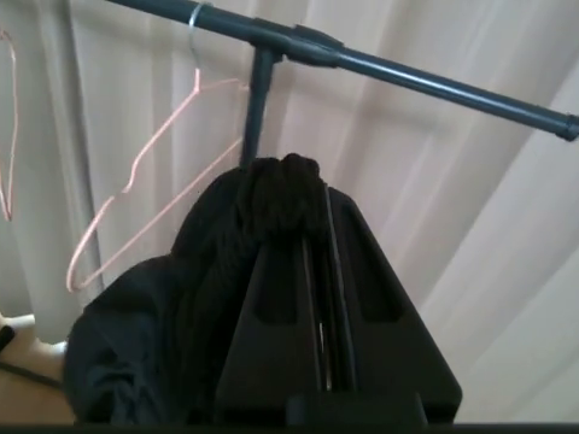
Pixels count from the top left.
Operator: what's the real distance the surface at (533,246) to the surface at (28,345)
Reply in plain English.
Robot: Just about 58.3 in.
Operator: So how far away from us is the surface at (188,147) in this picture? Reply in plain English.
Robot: I'd estimate 30.3 in.
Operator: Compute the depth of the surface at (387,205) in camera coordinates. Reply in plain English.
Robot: The depth is 29.8 in.
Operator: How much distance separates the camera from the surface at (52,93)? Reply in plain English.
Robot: That's 29.7 in.
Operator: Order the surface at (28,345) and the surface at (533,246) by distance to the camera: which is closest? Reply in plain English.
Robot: That's the surface at (533,246).
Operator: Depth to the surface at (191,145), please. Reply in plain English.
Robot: Approximately 30.2 in.
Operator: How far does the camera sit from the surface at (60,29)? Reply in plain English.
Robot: Approximately 25.9 in.
